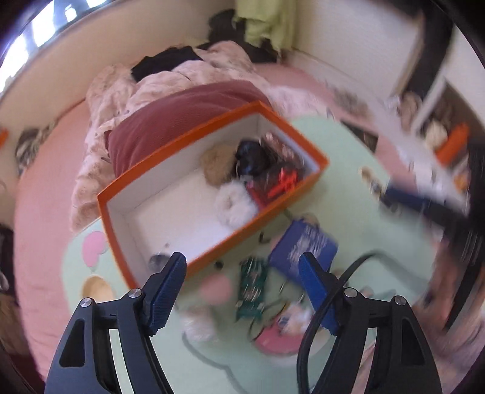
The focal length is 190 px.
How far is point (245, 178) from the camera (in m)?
0.227
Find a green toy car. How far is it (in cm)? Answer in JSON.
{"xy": [252, 291], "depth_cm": 19.4}
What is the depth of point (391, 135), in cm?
56.1
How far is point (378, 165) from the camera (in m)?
0.272
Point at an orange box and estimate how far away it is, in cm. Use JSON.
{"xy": [212, 252], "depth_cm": 17.3}
